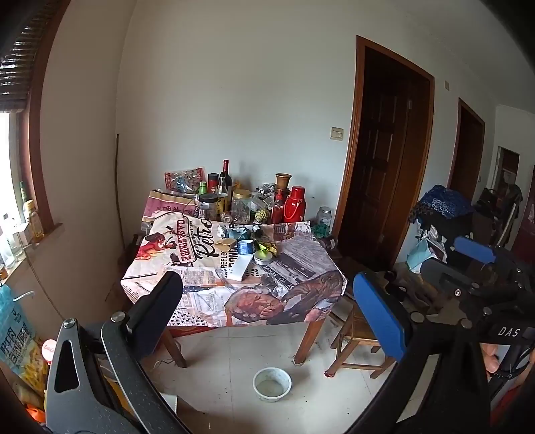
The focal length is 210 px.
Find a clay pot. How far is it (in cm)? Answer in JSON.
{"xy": [283, 178], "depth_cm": 104.3}
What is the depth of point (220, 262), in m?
0.716
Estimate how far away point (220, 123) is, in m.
1.097
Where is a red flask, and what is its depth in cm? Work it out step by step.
Location: (294, 205)
Edges: (294, 186), (295, 222)
Apparent span = √((295 - 294)² + (222 - 186)²) = 36 px
Actual span ≈ 17.6 cm
Distance from the camera = focal length · actual span / apparent span = 210 · 17.6 / 36 = 102.7 cm
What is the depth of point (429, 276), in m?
0.102
